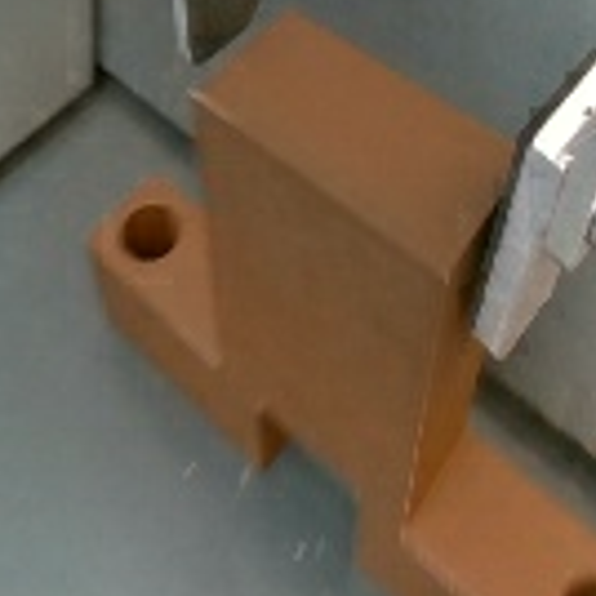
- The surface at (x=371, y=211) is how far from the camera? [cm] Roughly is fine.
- Roughly 12 centimetres.
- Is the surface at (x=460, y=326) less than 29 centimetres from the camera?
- Yes.
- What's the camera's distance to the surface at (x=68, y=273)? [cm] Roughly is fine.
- Roughly 25 centimetres.
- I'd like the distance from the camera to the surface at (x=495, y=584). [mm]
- Roughly 161 millimetres.
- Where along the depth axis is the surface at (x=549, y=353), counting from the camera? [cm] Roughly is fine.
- Roughly 21 centimetres.
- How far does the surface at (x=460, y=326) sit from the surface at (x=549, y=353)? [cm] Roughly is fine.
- Roughly 9 centimetres.
